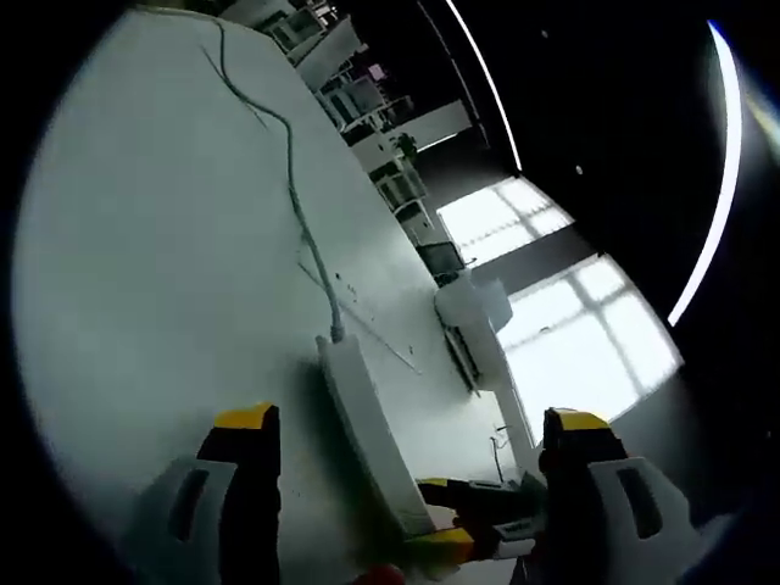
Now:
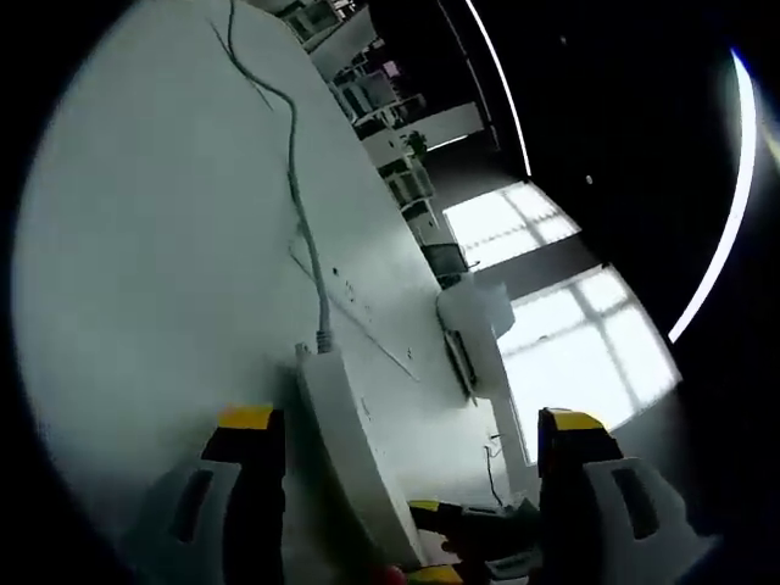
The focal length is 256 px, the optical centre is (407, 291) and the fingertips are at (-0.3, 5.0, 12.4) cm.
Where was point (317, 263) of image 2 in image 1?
[324, 270]
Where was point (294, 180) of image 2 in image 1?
[295, 195]
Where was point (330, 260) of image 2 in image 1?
[332, 266]
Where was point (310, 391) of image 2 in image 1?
[335, 380]
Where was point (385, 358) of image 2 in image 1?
[388, 353]
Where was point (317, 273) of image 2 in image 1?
[325, 279]
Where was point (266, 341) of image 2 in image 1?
[280, 341]
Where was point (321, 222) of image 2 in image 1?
[322, 231]
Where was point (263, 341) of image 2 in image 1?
[277, 342]
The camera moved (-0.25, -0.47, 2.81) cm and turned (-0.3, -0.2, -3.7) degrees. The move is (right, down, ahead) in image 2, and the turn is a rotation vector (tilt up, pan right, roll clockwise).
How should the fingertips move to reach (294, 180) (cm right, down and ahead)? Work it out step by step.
In image 1: (295, 195)
Lens distortion: too large to triangulate
Depth ≈ 24.4 cm
Right of the camera ≈ -12.5 cm
Down from the camera ≈ -12.2 cm
From the fingertips = (right, down, depth) - fingertips = (-12.5, -12.2, 24.4) - (-0.3, 5.0, 12.4) = (-12.2, -17.2, 12.0) cm
Between the fingers? no
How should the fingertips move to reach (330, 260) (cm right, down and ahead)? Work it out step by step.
In image 1: (332, 266)
Lens distortion: small
Corrected for the turn = (332, 266) rotated by (0.3, 0.2, 3.7) degrees = (335, 260)
Disparity in x = 335 - 330 = 5 px, too small to triangulate
Depth ≈ 27.5 cm
Right of the camera ≈ -8.6 cm
Down from the camera ≈ -3.5 cm
From the fingertips = (right, down, depth) - fingertips = (-8.6, -3.5, 27.5) - (-0.3, 5.0, 12.4) = (-8.3, -8.5, 15.1) cm
Between the fingers? no
